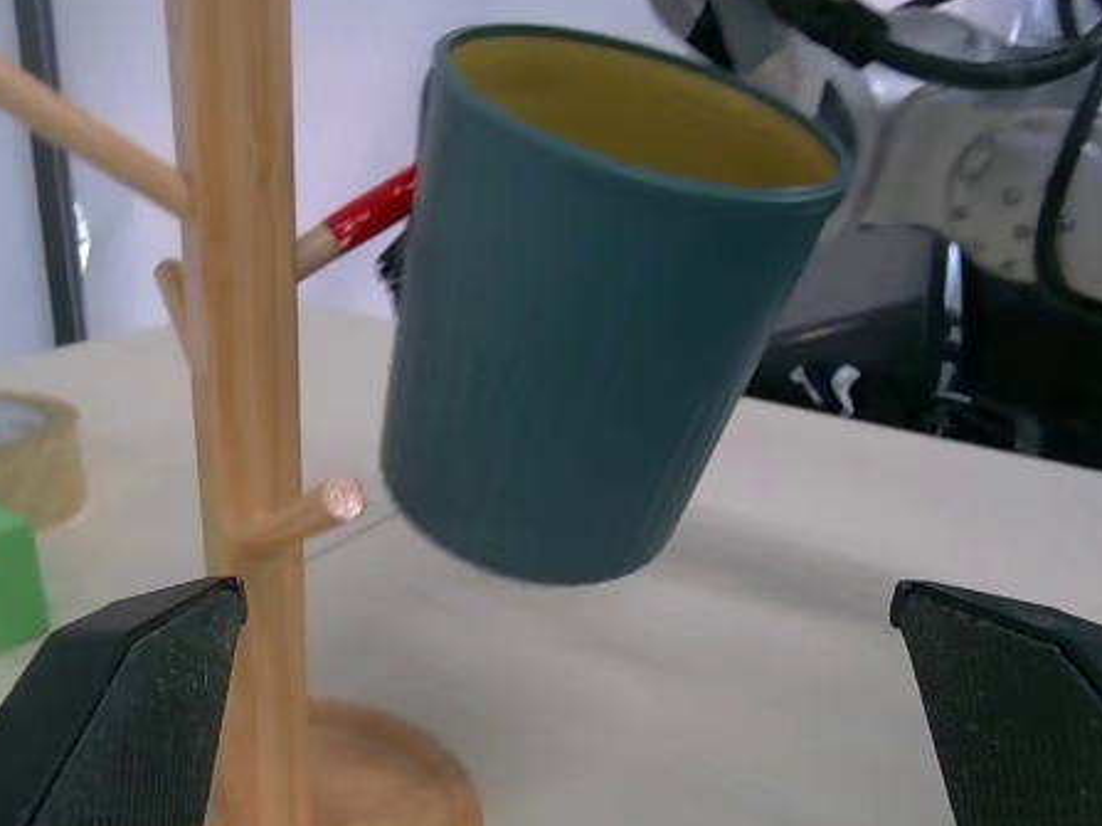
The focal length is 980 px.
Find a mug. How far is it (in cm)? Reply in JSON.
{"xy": [624, 205], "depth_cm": 17.2}
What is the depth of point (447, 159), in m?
0.186
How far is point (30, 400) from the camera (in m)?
0.520
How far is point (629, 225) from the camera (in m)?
0.174
